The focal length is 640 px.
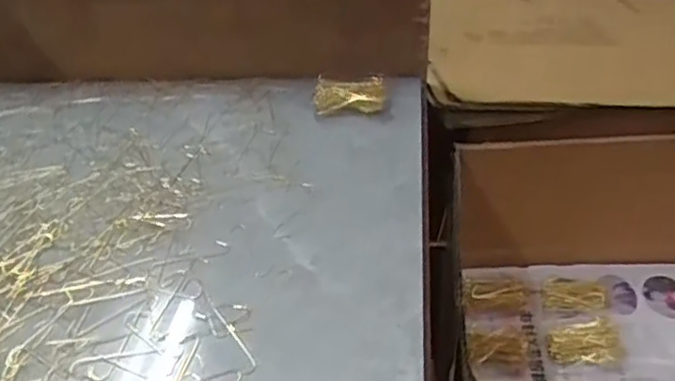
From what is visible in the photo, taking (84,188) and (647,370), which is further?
(647,370)

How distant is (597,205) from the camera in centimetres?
73.9

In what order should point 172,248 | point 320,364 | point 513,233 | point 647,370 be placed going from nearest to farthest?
1. point 320,364
2. point 172,248
3. point 647,370
4. point 513,233

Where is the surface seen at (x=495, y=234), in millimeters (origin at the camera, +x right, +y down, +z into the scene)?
(192, 54, 774)

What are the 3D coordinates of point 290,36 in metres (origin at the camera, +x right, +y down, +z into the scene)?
(-0.051, -0.169, 0.699)

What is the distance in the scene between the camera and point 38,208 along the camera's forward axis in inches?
21.90

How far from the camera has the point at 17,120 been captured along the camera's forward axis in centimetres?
67.3

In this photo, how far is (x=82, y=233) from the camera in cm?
52.1

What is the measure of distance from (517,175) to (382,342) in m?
0.368

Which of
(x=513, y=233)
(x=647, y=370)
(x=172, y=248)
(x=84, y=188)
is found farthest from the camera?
(x=513, y=233)

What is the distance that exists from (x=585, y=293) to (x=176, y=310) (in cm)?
51.2

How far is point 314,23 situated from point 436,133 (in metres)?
0.175

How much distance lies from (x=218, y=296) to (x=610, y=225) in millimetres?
510

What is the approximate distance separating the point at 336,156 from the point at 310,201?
67 mm

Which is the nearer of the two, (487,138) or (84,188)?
(84,188)

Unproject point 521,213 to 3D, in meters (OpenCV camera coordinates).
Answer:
(0.217, 0.027, 0.753)

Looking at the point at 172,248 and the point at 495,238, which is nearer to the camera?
the point at 172,248

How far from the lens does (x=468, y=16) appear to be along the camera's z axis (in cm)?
76.1

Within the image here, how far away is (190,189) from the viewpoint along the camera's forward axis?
56.1 centimetres

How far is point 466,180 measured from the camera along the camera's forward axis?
0.717 m

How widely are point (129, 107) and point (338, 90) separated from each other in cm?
22.8

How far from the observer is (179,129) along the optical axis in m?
0.640

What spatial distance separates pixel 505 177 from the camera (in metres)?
0.718
